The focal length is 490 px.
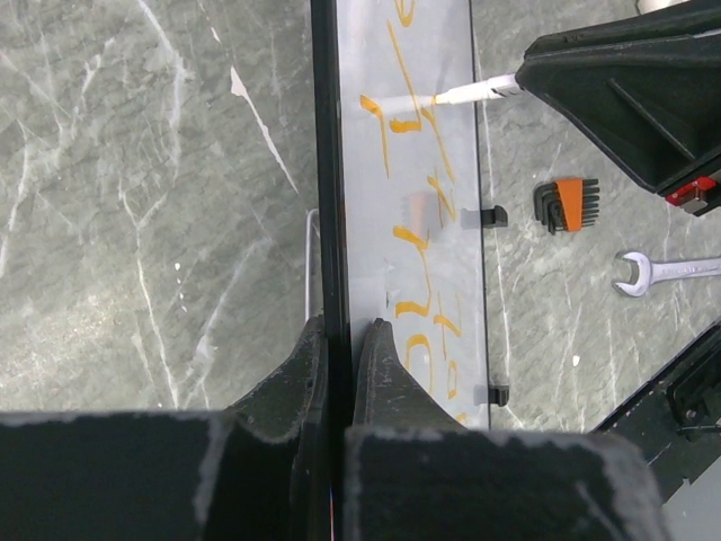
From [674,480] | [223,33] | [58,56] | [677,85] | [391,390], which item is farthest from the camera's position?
[674,480]

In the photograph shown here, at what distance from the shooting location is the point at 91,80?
0.321 m

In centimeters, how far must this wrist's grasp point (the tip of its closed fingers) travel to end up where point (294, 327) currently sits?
22.4

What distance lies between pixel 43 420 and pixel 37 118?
1.132 feet

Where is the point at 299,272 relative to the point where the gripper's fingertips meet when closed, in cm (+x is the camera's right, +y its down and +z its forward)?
(-4.4, -1.7, 22.0)

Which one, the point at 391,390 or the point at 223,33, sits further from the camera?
the point at 223,33

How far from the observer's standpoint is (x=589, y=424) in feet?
1.546

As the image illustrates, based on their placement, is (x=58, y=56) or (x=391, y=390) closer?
(x=391, y=390)

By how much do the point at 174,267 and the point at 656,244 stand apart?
0.475 meters

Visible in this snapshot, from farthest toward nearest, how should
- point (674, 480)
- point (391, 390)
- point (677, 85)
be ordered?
point (674, 480) → point (677, 85) → point (391, 390)

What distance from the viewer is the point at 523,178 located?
44.4 cm

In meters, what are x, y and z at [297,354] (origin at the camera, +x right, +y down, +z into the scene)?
(-0.014, 0.019, 0.111)

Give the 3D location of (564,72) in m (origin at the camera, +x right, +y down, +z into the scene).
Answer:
(0.086, -0.083, 0.202)

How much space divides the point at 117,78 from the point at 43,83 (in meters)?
0.043

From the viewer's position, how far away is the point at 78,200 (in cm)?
31.8

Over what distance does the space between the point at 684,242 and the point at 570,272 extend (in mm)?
168

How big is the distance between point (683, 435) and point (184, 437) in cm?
62.3

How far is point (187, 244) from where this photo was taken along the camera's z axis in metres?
0.341

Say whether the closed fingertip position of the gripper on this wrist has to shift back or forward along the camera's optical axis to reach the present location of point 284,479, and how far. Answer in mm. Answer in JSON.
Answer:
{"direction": "back", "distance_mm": 99}

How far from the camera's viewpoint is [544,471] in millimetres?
32

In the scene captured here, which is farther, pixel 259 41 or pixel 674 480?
pixel 674 480

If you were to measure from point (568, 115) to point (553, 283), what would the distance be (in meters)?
0.270

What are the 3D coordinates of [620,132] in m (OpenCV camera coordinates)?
(0.115, -0.061, 0.210)

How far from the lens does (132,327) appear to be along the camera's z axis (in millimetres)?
328

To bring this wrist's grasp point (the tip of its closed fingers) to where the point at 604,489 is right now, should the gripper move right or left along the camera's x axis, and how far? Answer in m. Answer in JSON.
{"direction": "right", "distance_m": 0.018}

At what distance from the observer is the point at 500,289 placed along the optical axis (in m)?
0.433

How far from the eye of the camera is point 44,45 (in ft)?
1.024
